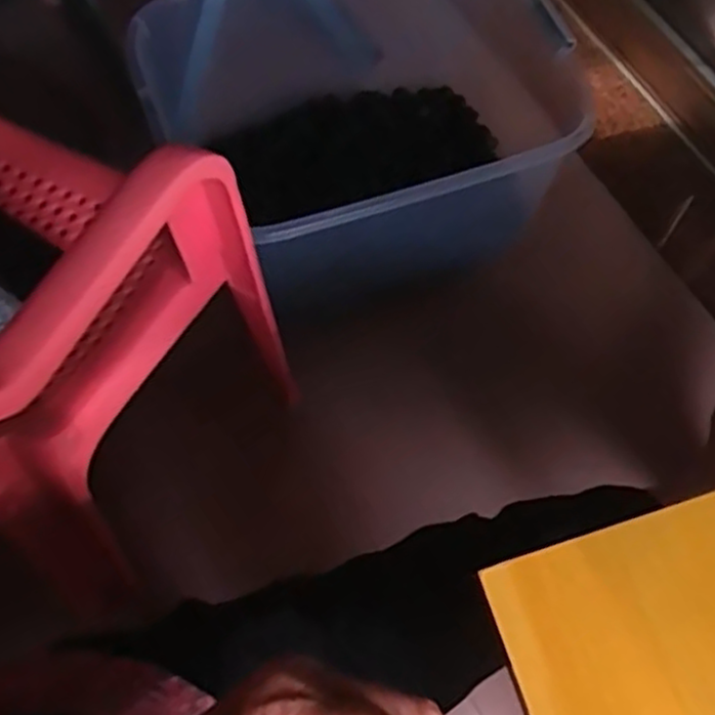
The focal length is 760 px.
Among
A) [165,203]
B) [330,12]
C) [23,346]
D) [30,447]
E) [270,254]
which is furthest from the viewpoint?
[330,12]

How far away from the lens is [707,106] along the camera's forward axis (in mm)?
1072

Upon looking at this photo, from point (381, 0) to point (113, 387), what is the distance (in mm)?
649

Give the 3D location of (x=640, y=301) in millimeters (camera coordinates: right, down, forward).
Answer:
(401, -79, 1044)

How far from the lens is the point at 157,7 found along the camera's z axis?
2.884ft

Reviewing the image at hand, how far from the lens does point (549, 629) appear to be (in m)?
0.36

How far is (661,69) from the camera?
3.735ft

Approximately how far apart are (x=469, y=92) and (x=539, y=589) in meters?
0.87

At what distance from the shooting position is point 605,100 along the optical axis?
1154 mm

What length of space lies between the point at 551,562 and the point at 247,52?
0.82 m

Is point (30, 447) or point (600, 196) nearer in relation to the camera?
point (30, 447)

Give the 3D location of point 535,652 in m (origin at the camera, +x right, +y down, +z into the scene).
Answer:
(0.085, 0.141, 0.352)

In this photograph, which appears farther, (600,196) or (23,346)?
(600,196)

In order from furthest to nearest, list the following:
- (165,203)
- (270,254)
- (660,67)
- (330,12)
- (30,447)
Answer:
(660,67), (330,12), (270,254), (30,447), (165,203)

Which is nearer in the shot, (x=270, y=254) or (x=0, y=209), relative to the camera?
(x=0, y=209)

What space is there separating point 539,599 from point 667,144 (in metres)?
0.95

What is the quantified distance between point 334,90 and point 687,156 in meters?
0.54

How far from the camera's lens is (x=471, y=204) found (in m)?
0.82

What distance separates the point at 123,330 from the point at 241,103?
512 mm

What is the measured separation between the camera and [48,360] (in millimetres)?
427

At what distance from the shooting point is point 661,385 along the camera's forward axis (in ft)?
3.41

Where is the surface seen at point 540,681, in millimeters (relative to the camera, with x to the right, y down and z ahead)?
(87, 154, 347)

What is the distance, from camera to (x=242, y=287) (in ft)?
2.28
